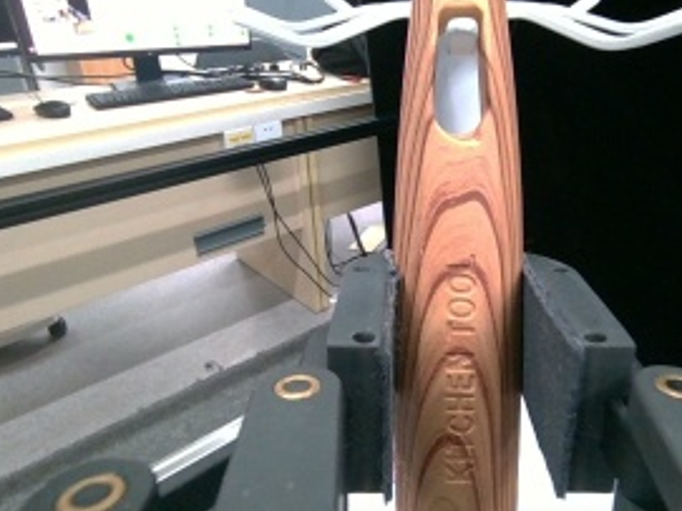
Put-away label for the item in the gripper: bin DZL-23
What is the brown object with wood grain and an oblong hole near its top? A kitchen tool handle
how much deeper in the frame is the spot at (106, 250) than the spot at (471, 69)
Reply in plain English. How much farther the spot at (106, 250) is than the spot at (471, 69) from the camera: 1.280 m.
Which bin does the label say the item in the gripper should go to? Bin DZL-23
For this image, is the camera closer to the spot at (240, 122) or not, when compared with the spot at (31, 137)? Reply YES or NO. NO
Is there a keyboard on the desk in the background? Yes, there is a keyboard on the desk.
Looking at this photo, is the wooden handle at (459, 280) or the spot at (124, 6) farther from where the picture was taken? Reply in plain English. Between the wooden handle at (459, 280) and the spot at (124, 6), the object deeper in the scene is the spot at (124, 6).
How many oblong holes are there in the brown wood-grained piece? One
